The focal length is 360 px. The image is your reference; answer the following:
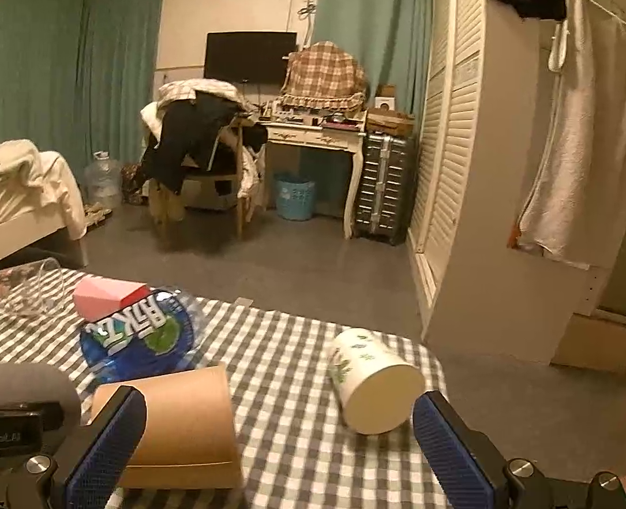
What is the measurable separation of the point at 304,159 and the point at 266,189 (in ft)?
1.207

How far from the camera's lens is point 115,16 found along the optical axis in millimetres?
2504

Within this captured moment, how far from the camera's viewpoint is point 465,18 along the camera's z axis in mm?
1339

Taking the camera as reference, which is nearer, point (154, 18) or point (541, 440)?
point (541, 440)

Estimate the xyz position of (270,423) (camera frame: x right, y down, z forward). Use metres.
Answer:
(-0.033, 0.137, 0.264)

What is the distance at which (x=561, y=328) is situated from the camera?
1151mm

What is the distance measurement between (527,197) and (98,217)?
7.954ft

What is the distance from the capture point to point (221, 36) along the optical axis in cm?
239.3

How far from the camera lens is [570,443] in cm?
82.6

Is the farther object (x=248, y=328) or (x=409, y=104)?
(x=409, y=104)

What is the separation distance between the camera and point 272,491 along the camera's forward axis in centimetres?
20.3

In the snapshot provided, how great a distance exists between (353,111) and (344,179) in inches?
20.08

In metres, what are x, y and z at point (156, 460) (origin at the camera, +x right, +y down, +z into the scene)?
(-0.085, 0.113, 0.158)

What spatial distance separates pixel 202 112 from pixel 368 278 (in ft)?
3.805

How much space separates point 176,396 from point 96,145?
3690 mm

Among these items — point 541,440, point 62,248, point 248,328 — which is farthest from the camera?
point 62,248

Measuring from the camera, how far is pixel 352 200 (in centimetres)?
229.8

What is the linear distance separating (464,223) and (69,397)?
3.817 ft

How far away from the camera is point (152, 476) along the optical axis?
159 millimetres

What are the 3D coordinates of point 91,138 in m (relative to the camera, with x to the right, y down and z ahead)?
(-2.193, -1.248, 2.967)

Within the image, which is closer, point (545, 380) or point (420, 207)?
point (545, 380)

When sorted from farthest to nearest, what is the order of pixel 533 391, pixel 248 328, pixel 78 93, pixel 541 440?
1. pixel 78 93
2. pixel 533 391
3. pixel 541 440
4. pixel 248 328

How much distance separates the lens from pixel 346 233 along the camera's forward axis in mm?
2367
